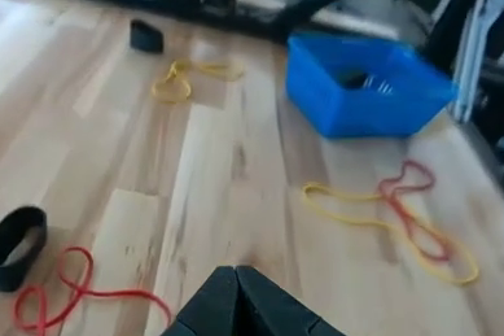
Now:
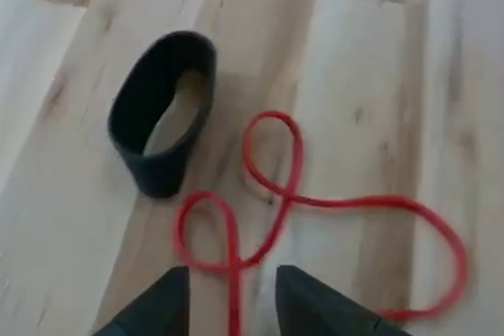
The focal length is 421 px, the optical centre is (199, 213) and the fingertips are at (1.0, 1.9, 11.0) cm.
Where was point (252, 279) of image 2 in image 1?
[51, 333]
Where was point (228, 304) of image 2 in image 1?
out of view
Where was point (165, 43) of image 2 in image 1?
[20, 210]
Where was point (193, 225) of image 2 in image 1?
[25, 306]
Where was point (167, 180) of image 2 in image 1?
[13, 282]
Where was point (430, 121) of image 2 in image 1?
[164, 253]
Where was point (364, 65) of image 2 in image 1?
[133, 226]
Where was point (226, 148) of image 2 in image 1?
[49, 268]
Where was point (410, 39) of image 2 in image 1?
[160, 213]
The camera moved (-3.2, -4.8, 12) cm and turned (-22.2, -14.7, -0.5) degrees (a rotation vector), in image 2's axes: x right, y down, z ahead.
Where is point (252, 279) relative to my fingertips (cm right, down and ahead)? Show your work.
Same point in image 1: (51, 333)
Lens distortion: small
With the camera's turn undone = (51, 333) rotated by (22.2, 14.7, 0.5) degrees = (168, 163)
Shift in y = 163 − 279 = -116 px
Pixels from centre = 163 − 213 = -50 px
Depth = (focal length × move down − pixels from centre × move ahead) ÷ shift = (421 × (-4.8) − (-50) × 12) ÷ (-116) = (-2020.8 − (-600)) ÷ (-116) = -1420.8 ÷ (-116) = 12.2 cm
Right of the camera = (x − centre x) × depth ÷ focal length = (252 − 199) × 12.2 ÷ 421 = 1.5 cm
Down from the camera = (y − centre y) × depth ÷ focal length = (279 − 213) × 12.2 ÷ 421 = 1.9 cm
Offset = (right, down, depth) − fingertips = (1.5, 1.9, 12.2) − (1.0, 1.9, 11.0) = (0.5, 0.0, 1.2) cm
Would closing now pinch that exact spot? maybe
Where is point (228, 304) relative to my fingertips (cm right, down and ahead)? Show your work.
Same point in image 1: out of view, so can't triangulate
Estimated depth ≈ 12.3 cm
Right of the camera = (x − centre x) × depth ÷ focal length = (228 − 199) × 12.3 ÷ 421 = 0.8 cm
Down from the camera = (y − centre y) × depth ÷ focal length = (304 − 213) × 12.3 ÷ 421 = 2.7 cm
Offset = (right, down, depth) − fingertips = (0.8, 2.7, 12.3) − (1.0, 1.9, 11.0) = (-0.2, 0.8, 1.3) cm
Would closing now pinch that exact spot? maybe
